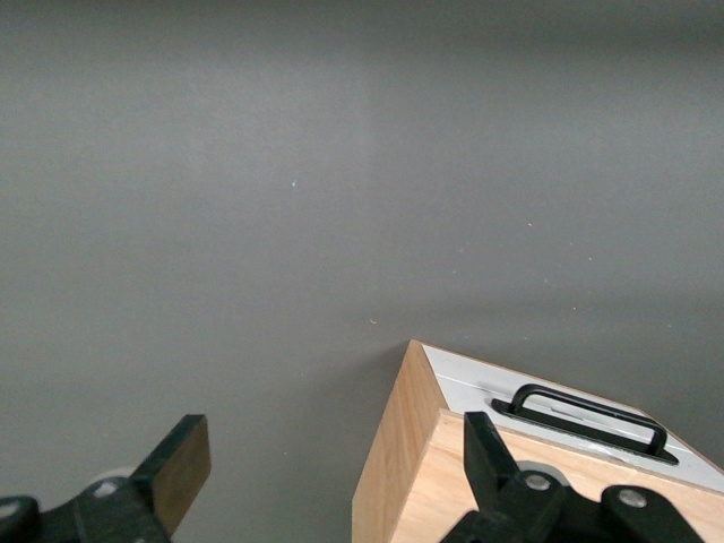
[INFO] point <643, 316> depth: 59 cm
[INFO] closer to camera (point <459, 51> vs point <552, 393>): point <552, 393>
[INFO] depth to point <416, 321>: 58 cm
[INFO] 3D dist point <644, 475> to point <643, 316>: 27 cm
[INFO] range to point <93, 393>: 59 cm
